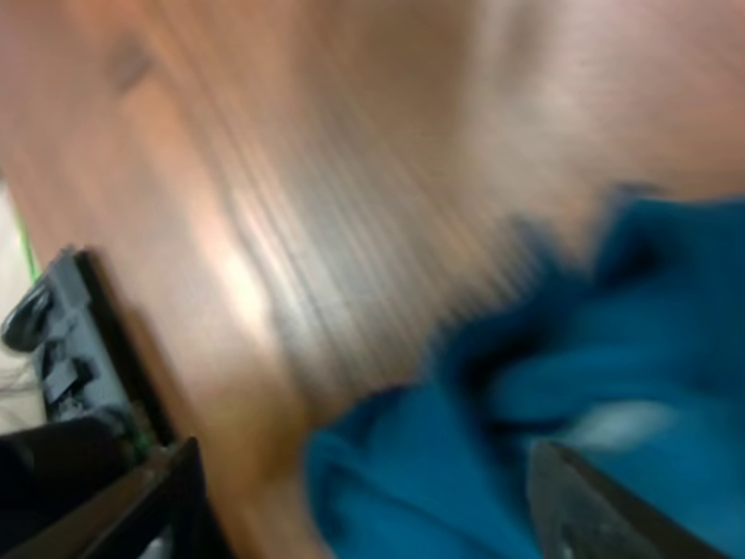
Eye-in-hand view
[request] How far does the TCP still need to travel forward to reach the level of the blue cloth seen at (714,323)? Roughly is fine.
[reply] 91 mm.
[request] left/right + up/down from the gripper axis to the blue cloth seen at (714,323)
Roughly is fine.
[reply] 125 mm right and 21 mm down.
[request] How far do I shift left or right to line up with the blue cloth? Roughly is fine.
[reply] 125 mm right.
